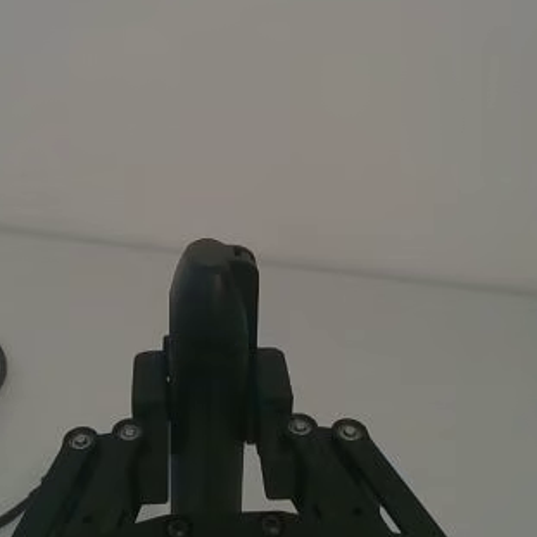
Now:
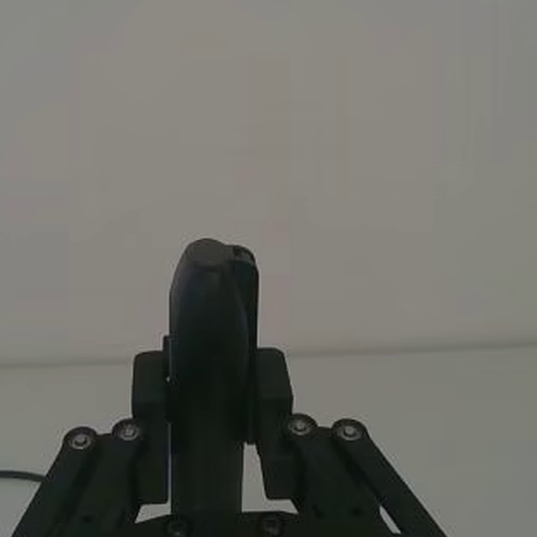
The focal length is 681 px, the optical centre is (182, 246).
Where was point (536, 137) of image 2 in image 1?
[493, 89]
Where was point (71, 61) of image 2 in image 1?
out of view
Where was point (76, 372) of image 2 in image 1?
[16, 233]
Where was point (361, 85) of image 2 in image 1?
[347, 4]
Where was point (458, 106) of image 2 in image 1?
[431, 44]
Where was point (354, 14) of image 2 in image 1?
out of view
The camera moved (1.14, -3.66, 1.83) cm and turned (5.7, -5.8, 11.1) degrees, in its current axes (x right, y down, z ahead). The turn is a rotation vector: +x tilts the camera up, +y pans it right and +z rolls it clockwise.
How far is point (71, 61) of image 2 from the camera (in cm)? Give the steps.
In image 1: out of view, so can't triangulate
Estimated depth: about 48.2 cm
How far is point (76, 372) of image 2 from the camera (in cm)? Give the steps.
In image 1: (16, 233)
Lens distortion: small
With the camera's turn undone = (16, 233) rotated by (-5.7, 5.8, -11.1) degrees = (94, 325)
Shift in y = 325 - 372 = -47 px
Pixels from centre = 325 - 246 = 79 px
Depth = (focal length * move down - pixels from centre * move ahead) / shift = (681 * (-3.66) - 79 * 1.83) / (-47) = (-2492.46 - 144.57) / (-47) = -2637.03 / (-47) = 56.1 cm
